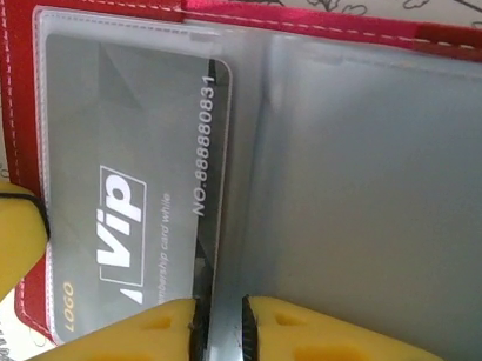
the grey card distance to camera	9.5 cm
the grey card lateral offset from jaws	1.8 cm left
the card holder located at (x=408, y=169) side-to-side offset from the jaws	2.9 cm right
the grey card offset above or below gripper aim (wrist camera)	3.6 cm up
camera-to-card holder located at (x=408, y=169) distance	7.2 cm
